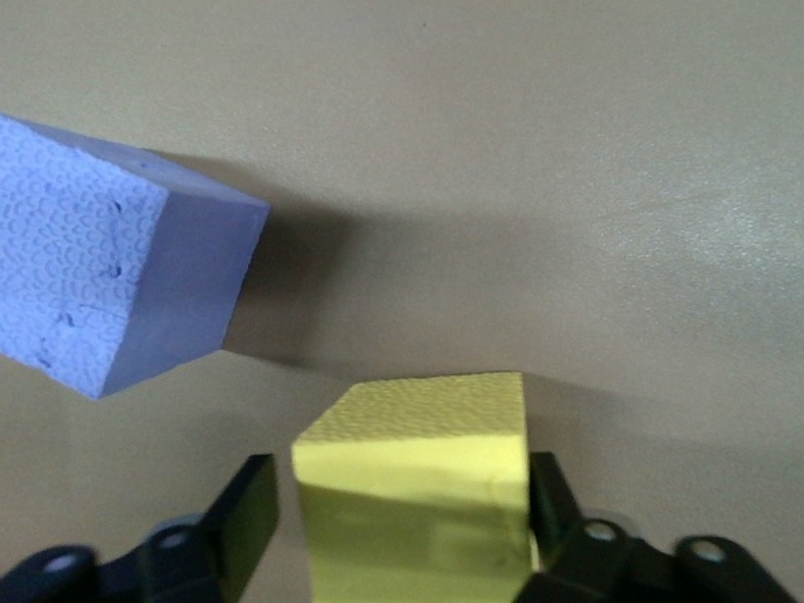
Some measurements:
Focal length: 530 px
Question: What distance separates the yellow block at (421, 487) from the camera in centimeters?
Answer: 12.7

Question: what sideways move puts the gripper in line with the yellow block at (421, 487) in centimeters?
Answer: 0.7 to the right

